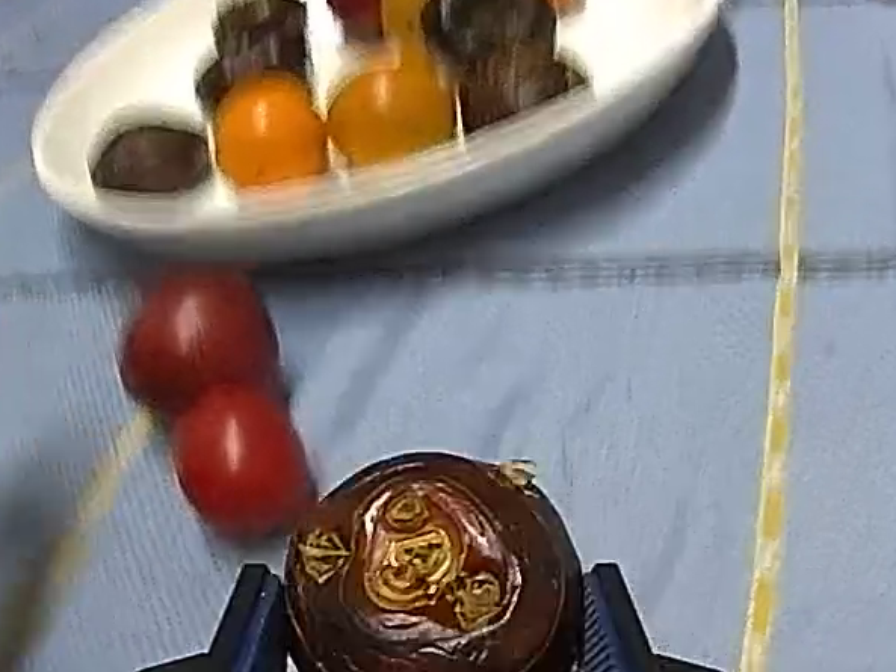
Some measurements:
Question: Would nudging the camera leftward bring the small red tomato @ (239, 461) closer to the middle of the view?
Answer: yes

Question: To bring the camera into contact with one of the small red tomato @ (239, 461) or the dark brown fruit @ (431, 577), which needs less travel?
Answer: the dark brown fruit

